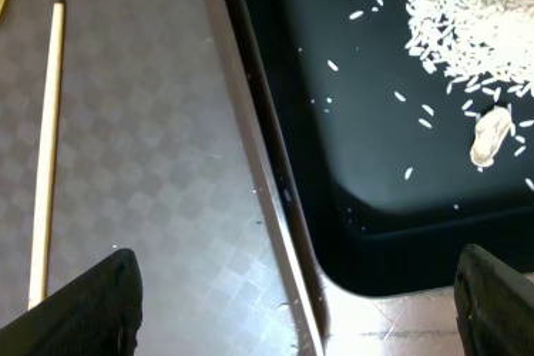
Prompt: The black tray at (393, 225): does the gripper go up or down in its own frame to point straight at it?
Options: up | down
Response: down

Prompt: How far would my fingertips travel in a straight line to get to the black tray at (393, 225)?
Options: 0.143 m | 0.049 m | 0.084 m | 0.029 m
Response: 0.143 m

